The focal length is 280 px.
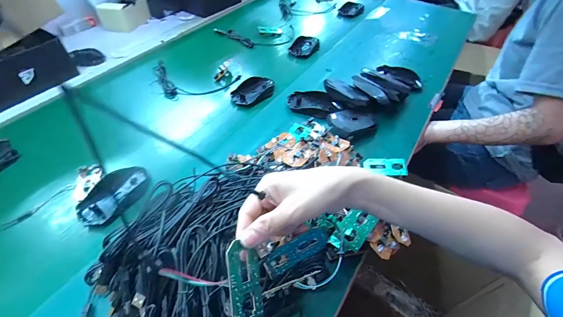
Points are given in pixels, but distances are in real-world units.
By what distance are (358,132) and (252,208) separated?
34.1cm

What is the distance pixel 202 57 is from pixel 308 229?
67.6cm

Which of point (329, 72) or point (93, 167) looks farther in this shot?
point (329, 72)

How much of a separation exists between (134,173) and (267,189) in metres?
0.312

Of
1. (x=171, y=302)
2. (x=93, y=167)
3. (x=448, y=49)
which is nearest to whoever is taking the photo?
(x=171, y=302)

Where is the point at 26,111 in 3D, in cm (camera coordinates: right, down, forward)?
(-54.9, -10.2, 61.1)

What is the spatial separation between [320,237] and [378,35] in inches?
28.99

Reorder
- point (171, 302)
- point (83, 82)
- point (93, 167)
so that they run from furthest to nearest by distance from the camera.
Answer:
point (83, 82)
point (93, 167)
point (171, 302)

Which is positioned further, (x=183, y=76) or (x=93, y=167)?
(x=183, y=76)

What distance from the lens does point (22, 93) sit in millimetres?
596

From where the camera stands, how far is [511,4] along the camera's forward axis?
1.204 meters

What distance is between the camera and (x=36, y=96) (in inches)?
24.31

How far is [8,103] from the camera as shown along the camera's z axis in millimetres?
585

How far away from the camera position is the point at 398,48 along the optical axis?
79.0 centimetres

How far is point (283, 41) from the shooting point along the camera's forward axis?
80.9 centimetres

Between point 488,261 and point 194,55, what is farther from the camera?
point 194,55

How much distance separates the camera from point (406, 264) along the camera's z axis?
3.576 ft

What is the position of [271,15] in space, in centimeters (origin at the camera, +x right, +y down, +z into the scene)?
(-3.3, -46.5, 92.4)

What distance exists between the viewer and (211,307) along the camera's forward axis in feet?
0.935

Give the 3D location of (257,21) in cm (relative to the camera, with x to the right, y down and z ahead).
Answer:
(-7.5, -42.4, 88.1)

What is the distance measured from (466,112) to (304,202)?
2.319 feet

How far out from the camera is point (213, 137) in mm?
561

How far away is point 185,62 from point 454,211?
75.4 cm
